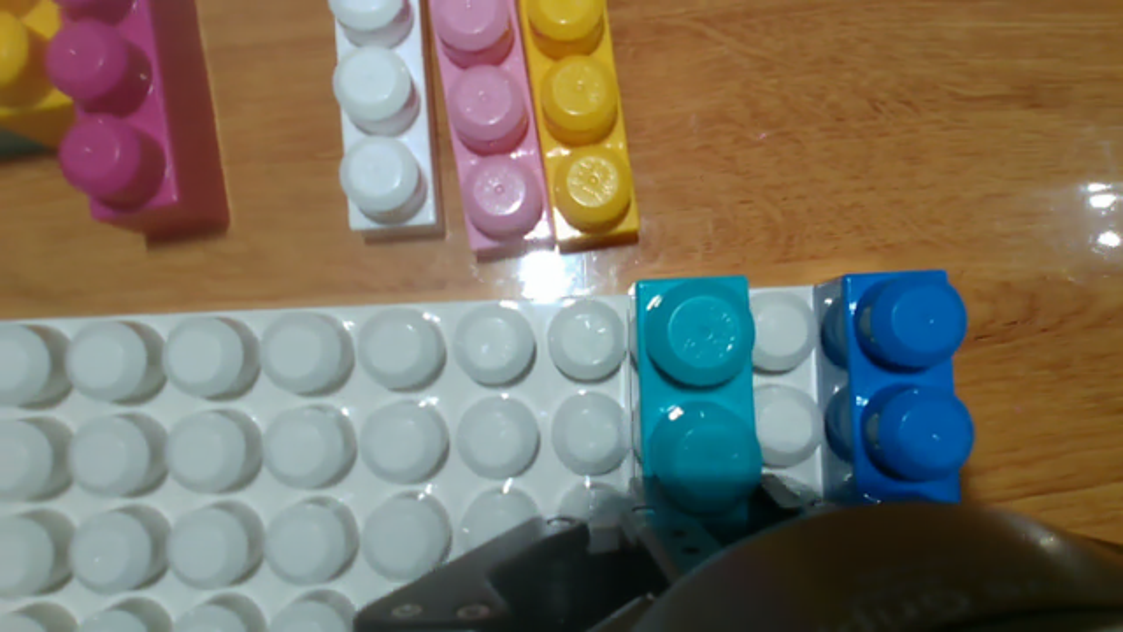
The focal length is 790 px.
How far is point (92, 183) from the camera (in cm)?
24.8
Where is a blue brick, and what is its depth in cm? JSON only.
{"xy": [890, 315], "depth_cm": 22.7}
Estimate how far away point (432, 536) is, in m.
0.260
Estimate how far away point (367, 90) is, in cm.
27.0
